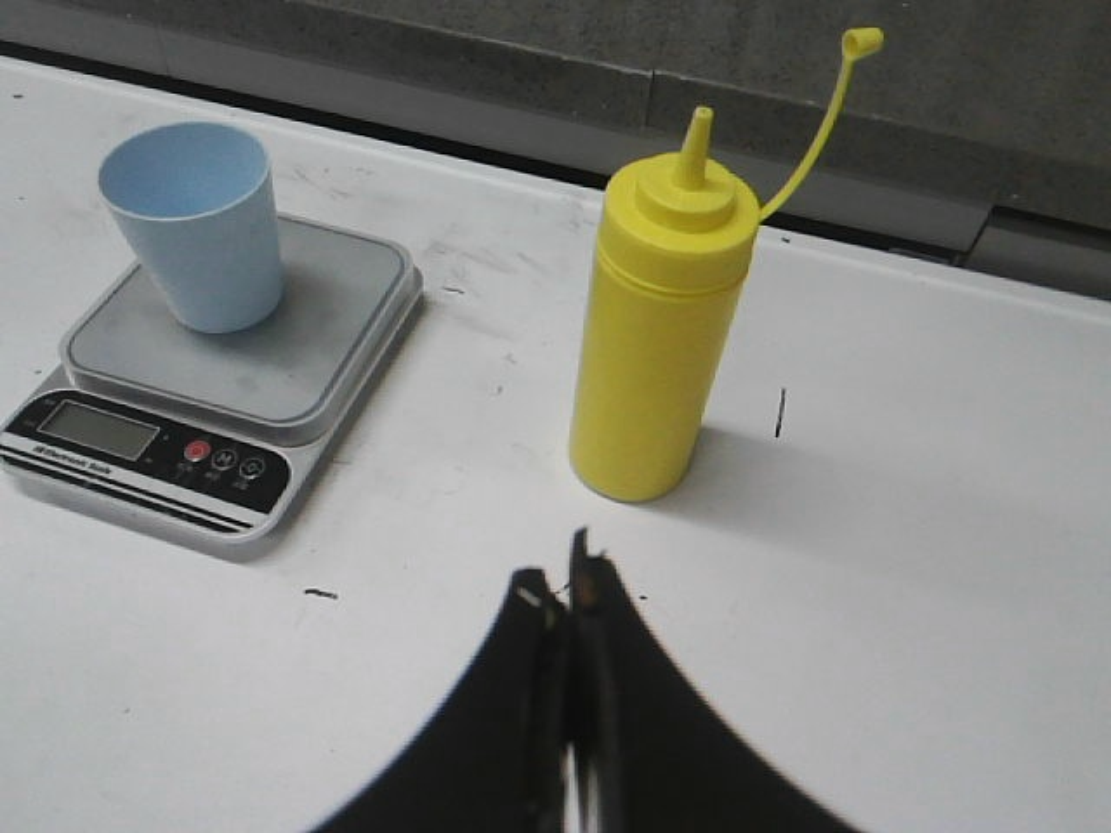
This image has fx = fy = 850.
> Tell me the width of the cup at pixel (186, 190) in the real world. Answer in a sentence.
Side to side, the width of the cup at pixel (186, 190) is about 0.067 metres.
